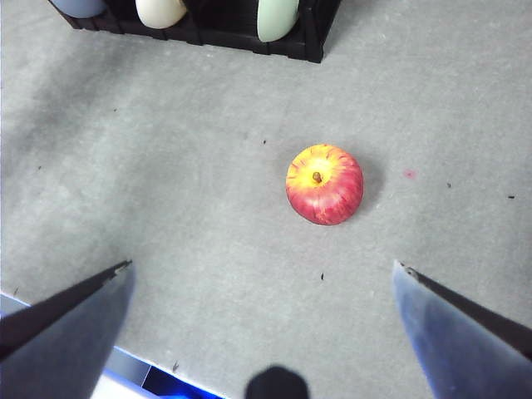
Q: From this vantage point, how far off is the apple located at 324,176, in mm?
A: 332 millimeters
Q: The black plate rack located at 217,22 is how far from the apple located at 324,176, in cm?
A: 29.0 centimeters
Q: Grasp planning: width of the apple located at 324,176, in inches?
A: 2.7 inches
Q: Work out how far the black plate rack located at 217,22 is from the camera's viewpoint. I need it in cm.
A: 49.2 centimeters
